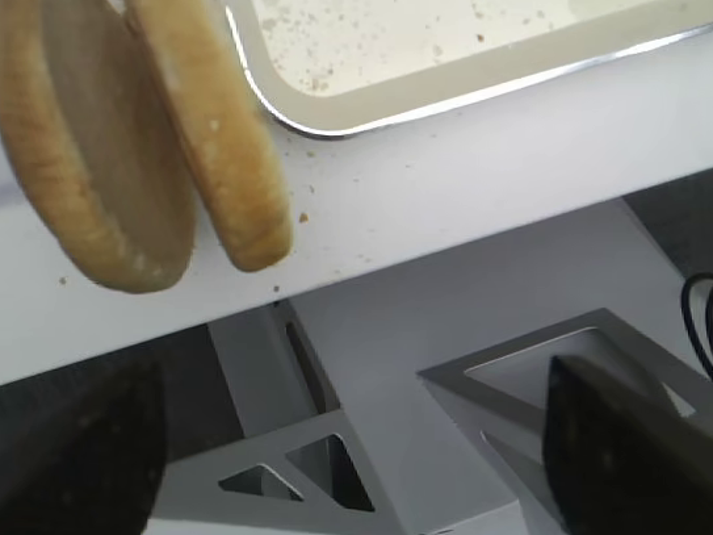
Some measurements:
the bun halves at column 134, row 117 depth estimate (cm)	17.0
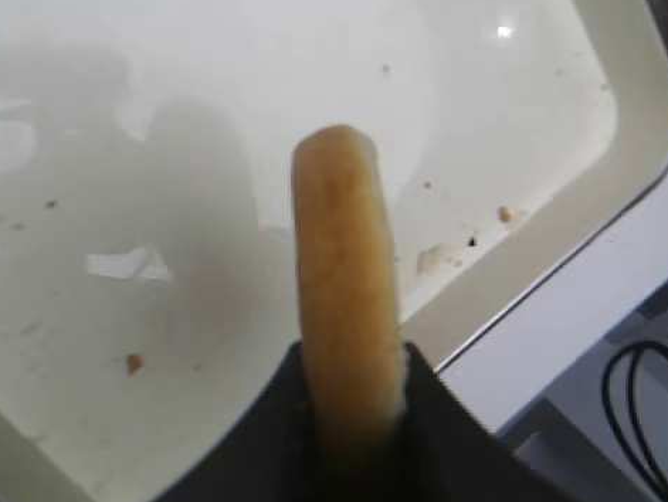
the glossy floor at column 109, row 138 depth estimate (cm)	20.7
